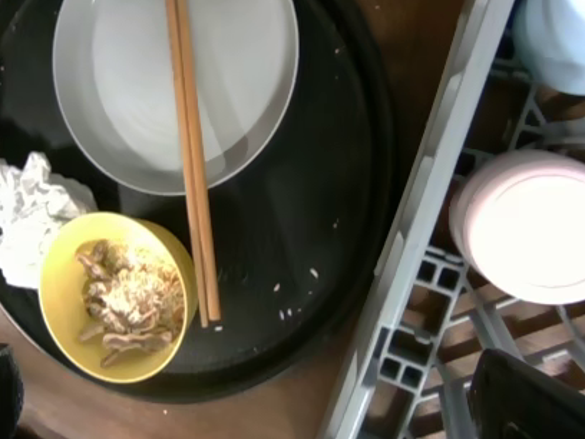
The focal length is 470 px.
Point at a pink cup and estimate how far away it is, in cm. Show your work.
Pixel: (542, 224)
Edges: (510, 294), (576, 161)
Apparent size = √((576 - 510)² + (294 - 161)²) = 148 px
Physical size ≈ 5.8 cm
Distance from the camera = focal length · physical size / apparent size = 470 · 5.8 / 148 = 18.4 cm
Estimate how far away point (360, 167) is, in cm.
30.0
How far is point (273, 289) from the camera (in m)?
0.329
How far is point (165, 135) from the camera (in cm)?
34.2
